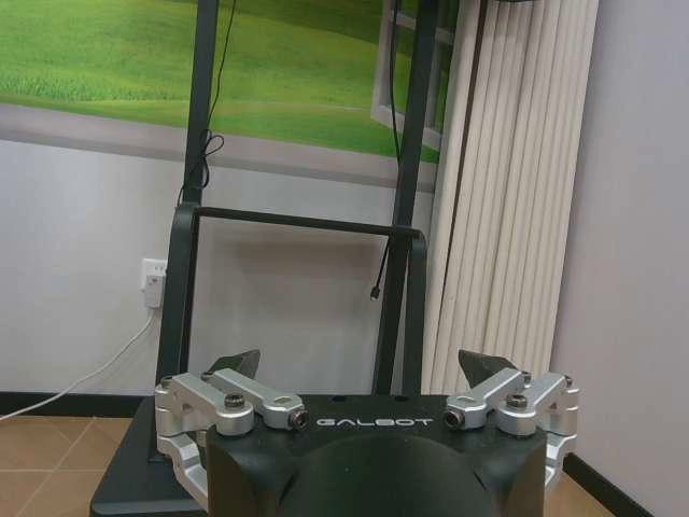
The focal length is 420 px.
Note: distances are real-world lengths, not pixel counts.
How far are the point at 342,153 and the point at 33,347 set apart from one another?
0.941 m

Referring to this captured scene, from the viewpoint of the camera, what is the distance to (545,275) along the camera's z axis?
1.120m

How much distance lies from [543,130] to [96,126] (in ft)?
3.665

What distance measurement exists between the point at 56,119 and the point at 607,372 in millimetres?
1469

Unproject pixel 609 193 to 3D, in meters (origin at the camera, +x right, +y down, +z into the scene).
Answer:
(0.674, -0.171, 1.027)

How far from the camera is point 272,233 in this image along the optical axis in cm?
112.1

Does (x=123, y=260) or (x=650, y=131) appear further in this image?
(x=123, y=260)

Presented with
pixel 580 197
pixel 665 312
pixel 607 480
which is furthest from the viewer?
pixel 580 197

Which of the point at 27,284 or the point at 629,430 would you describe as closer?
the point at 629,430

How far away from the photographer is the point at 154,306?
1.070 metres

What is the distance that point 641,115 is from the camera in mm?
955

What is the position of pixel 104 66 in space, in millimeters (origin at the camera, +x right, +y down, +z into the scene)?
(-563, -476, 1008)

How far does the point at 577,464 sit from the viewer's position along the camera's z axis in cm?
107.5

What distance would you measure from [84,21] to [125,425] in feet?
3.274

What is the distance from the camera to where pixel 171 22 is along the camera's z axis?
3.350 ft

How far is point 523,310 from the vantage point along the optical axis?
3.684 ft

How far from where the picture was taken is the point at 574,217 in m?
1.133

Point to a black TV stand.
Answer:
(195,270)
